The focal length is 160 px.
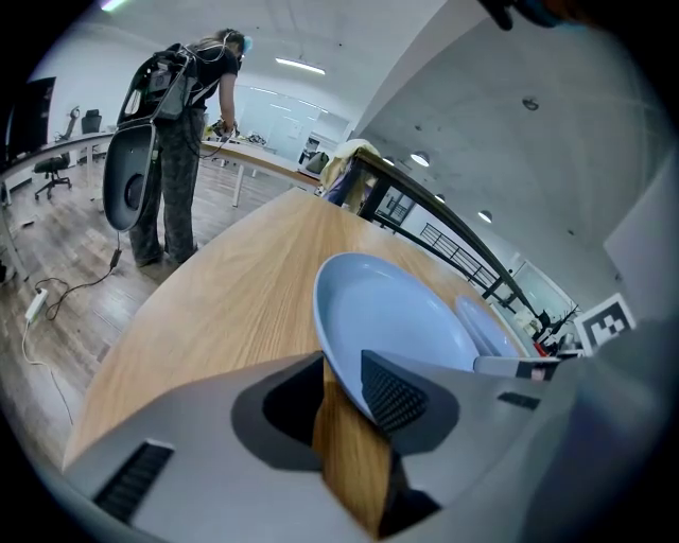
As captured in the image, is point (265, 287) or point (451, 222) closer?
point (265, 287)

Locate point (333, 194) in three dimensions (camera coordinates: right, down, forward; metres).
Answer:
(-0.028, -0.375, 0.714)

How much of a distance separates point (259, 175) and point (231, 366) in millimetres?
4566

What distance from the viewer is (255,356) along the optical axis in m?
0.096

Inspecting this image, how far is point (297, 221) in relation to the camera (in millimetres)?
306

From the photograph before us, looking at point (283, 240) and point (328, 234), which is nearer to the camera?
point (283, 240)

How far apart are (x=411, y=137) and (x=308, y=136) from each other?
3081mm

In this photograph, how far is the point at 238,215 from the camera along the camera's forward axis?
164.9 centimetres

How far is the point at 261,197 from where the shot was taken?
2353mm

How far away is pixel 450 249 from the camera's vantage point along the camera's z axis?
18.973ft

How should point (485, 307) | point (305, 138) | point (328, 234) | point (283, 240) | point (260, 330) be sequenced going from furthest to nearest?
point (305, 138)
point (485, 307)
point (328, 234)
point (283, 240)
point (260, 330)

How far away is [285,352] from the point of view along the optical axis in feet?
0.357

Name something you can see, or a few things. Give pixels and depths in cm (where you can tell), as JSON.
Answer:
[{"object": "plate", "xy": [399, 313], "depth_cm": 19.8}, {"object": "person", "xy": [179, 159]}]

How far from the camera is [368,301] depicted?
0.188m

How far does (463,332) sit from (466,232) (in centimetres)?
89.2

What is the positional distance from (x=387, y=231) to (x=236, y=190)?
75.75 inches

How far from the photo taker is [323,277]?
15.7 centimetres

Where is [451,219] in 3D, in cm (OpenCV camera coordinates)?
(61.0, -29.7, 74.5)
